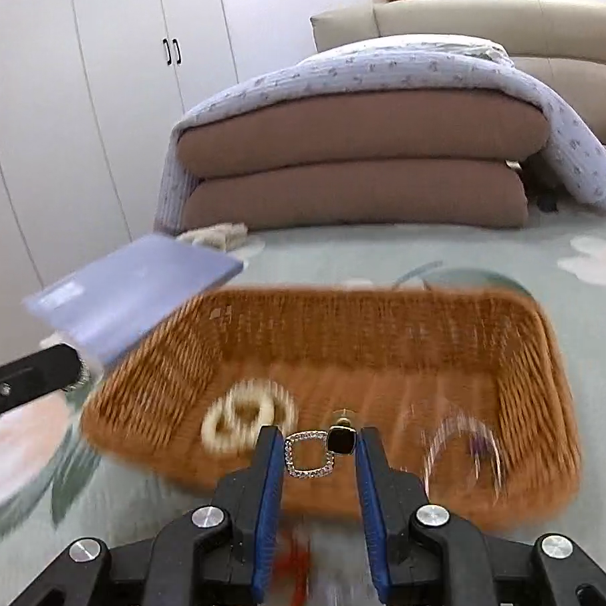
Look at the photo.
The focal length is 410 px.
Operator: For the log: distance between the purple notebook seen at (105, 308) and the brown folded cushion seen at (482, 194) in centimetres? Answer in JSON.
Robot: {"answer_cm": 54.0}
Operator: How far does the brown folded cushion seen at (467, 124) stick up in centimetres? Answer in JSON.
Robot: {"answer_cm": 19.9}
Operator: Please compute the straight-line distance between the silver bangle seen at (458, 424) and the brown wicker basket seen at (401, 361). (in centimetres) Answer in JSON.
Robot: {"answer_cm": 8.3}
